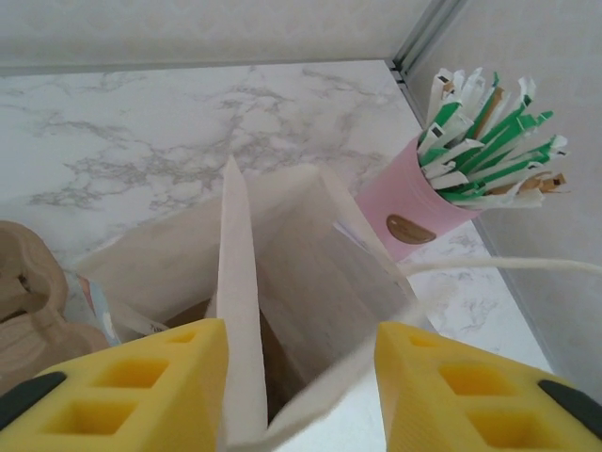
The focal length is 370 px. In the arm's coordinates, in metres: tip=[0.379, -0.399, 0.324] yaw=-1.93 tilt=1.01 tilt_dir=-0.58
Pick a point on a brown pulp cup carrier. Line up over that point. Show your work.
Brown pulp cup carrier: at (39, 339)
Where the gripper would land: (199, 386)
Offset right in the image: about -0.132 m
Offset up in the image: about 0.026 m
Image right, in the arm's axes = (cos(yaw), sin(yaw)) = (cos(-1.93), sin(-1.93)) = (-0.352, -0.936)
Image up, in the arm's axes = (-sin(yaw), cos(yaw)) = (0.936, -0.352)
Move = offset right * image right + offset up * image up = -0.132 * (-0.352, -0.936) + 0.026 * (0.936, -0.352) = (0.071, 0.114) m
Target = tip + move = (0.379, -0.399) + (0.071, 0.114) = (0.450, -0.285) m
Distance to move = sqrt(0.071^2 + 0.114^2) = 0.134 m
Already lined up (within 0.02 m)? 0.134 >= 0.02, so no
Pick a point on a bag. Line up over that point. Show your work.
Bag: at (289, 263)
Where the gripper would land: (199, 386)
Offset right in the image: about 0.029 m
Offset up in the image: about 0.063 m
Image right, in the arm's axes = (cos(yaw), sin(yaw)) = (cos(-1.93), sin(-1.93)) = (-0.352, -0.936)
Image up, in the arm's axes = (-sin(yaw), cos(yaw)) = (0.936, -0.352)
Move = offset right * image right + offset up * image up = 0.029 * (-0.352, -0.936) + 0.063 * (0.936, -0.352) = (0.049, -0.049) m
Target = tip + move = (0.379, -0.399) + (0.049, -0.049) = (0.428, -0.448) m
Distance to move = sqrt(0.049^2 + (-0.049)^2) = 0.069 m
Already lined up (within 0.02 m)? 0.069 >= 0.02, so no
